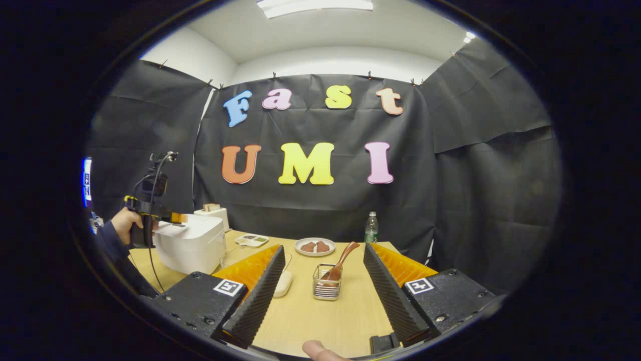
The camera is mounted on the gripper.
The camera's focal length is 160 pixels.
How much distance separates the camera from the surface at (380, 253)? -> 0.122 m
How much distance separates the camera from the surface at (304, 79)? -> 0.974 m
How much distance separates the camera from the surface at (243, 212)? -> 0.958 m
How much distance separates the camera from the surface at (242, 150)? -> 0.981 m
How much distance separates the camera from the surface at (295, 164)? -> 0.984 m
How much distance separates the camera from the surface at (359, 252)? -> 0.677 m
